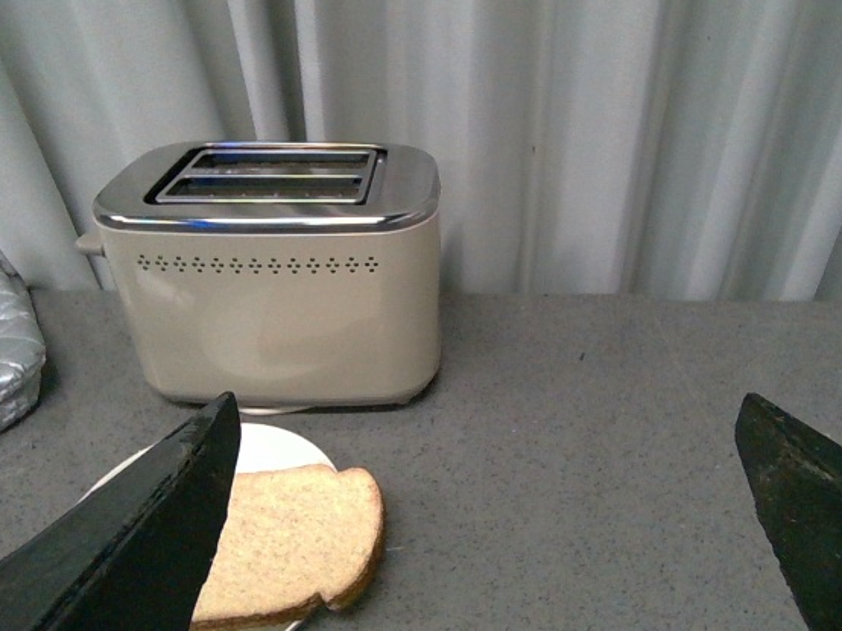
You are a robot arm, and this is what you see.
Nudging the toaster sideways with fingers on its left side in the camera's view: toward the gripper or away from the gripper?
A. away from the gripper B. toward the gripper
B. toward the gripper
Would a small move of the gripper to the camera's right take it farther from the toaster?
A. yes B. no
A. yes
